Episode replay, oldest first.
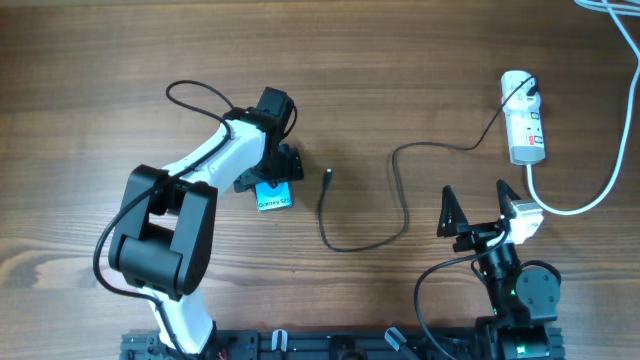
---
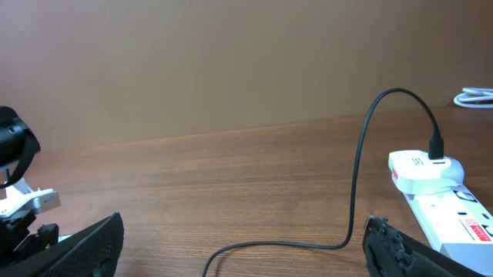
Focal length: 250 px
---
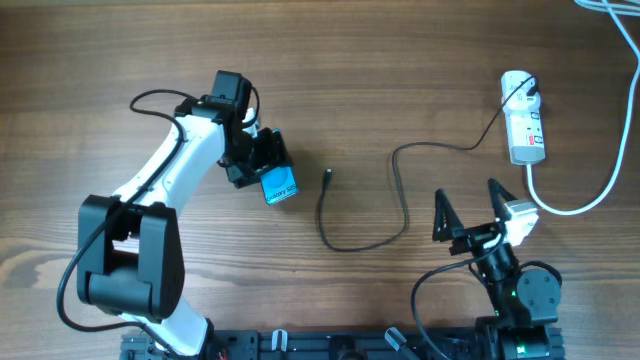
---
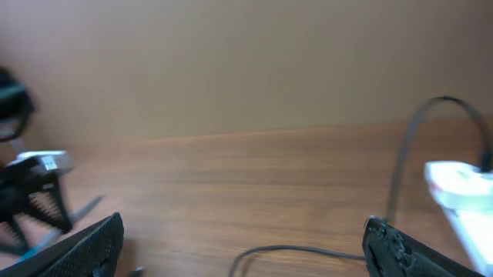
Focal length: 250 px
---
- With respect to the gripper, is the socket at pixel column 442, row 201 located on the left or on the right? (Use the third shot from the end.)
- right
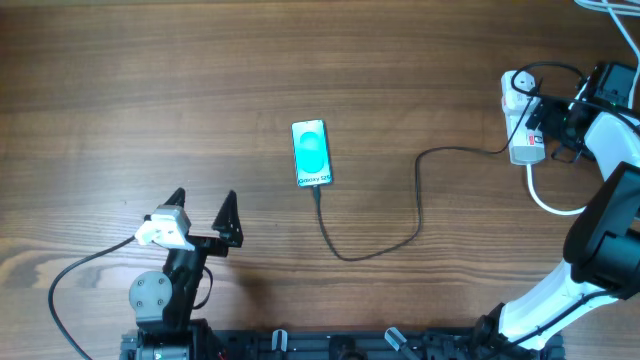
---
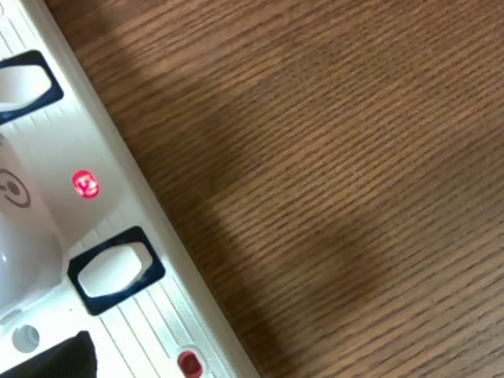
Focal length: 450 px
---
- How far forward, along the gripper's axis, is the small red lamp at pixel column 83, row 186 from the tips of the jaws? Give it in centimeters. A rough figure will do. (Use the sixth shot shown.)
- about 3 cm
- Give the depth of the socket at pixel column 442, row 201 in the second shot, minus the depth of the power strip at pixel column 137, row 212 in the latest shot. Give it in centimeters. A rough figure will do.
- 17 cm
